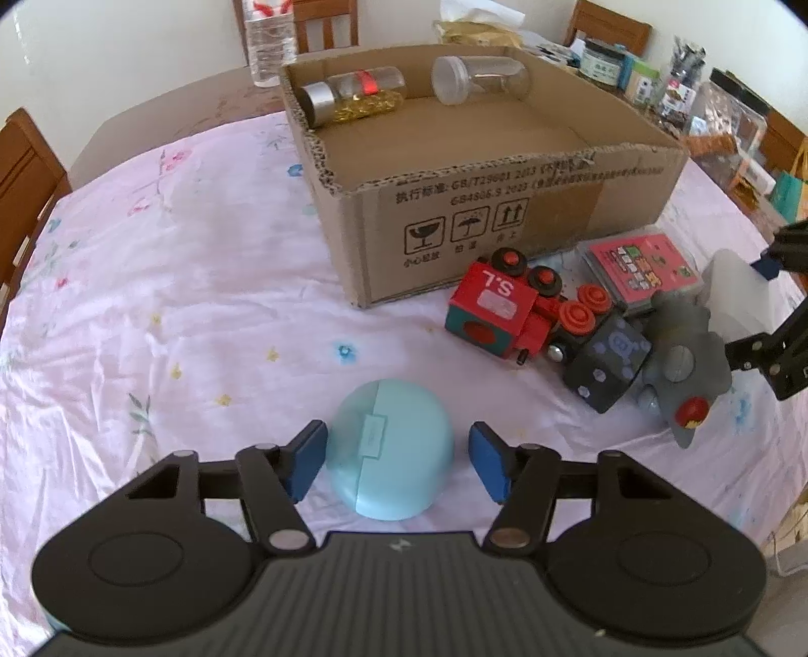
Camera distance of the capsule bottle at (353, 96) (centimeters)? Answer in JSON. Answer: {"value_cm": 26.9}
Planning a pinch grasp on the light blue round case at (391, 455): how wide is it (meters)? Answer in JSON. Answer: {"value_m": 0.047}
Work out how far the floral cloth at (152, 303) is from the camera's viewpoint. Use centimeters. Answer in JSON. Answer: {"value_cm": 19.4}
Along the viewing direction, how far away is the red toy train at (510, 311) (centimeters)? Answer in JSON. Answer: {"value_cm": 16.5}
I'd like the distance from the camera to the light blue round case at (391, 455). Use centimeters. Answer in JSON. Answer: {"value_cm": 13.0}
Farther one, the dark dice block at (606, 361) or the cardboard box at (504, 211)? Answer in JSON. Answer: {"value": "cardboard box"}
